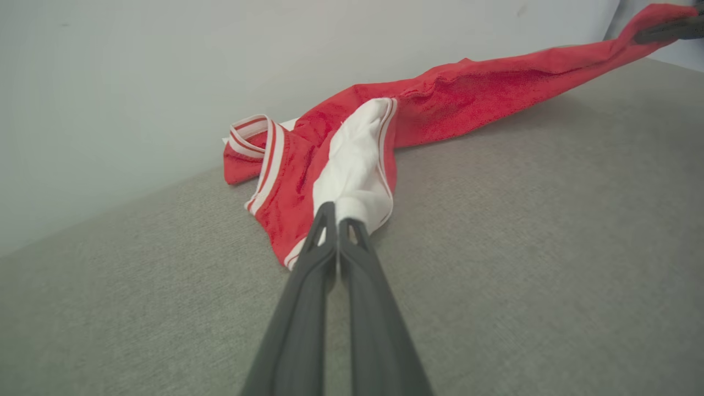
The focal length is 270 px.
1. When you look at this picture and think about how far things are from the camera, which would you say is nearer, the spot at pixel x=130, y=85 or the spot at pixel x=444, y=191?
the spot at pixel x=444, y=191
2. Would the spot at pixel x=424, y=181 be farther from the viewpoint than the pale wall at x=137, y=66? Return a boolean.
false
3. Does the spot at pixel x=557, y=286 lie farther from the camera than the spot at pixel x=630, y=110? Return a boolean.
false
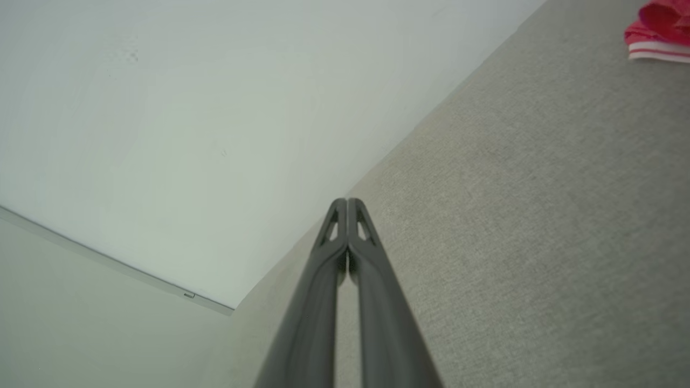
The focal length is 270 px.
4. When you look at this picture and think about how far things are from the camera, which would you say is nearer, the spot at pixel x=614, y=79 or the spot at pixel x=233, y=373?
the spot at pixel x=614, y=79
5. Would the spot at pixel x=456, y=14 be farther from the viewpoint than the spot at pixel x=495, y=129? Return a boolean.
true
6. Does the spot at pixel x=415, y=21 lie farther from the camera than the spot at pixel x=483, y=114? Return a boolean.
true
